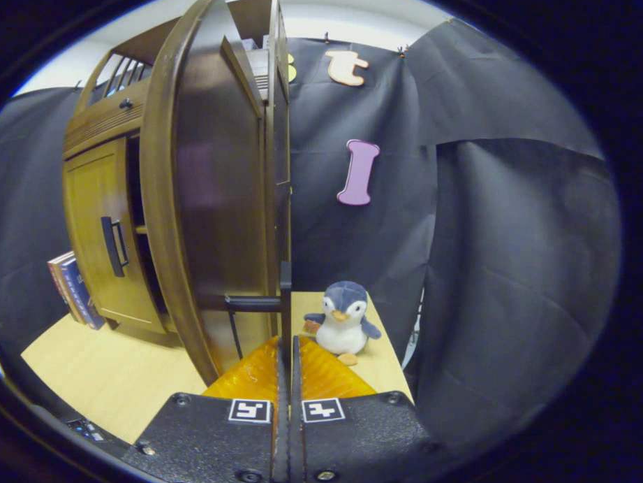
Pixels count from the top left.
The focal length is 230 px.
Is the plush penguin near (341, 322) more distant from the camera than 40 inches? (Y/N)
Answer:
N
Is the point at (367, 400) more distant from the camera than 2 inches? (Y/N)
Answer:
Y
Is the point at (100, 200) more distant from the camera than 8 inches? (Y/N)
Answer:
Y
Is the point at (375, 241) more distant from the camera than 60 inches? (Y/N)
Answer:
N
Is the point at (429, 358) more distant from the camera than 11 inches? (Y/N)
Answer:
Y
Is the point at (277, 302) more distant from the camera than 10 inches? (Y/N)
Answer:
N
